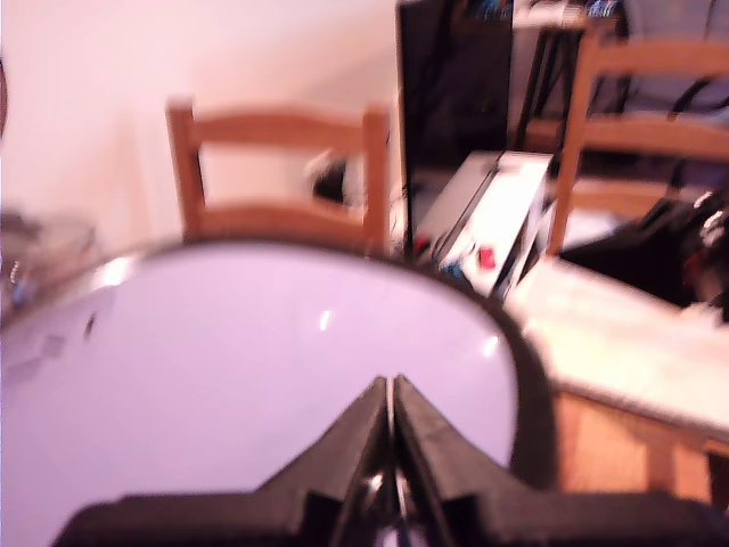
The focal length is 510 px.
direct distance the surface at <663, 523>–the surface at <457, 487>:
1.3 inches.
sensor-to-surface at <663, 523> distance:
2.0 inches.
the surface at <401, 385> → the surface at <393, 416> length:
0.4 inches.
